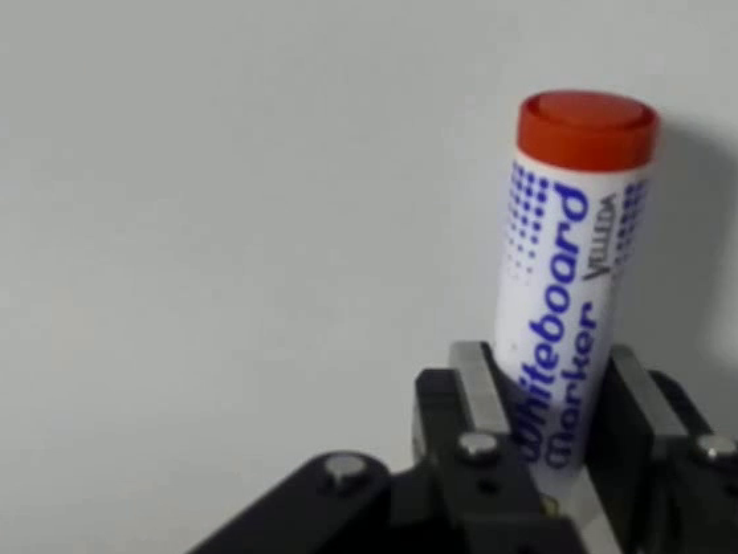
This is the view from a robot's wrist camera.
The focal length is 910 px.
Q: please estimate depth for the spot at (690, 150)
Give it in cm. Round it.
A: 16 cm
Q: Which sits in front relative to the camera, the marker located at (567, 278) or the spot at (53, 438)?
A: The marker located at (567, 278)
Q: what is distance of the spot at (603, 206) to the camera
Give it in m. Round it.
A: 0.14 m
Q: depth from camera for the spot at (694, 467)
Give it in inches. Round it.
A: 5 in
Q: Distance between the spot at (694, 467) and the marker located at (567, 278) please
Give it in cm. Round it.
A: 3 cm
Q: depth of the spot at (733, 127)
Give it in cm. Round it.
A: 16 cm
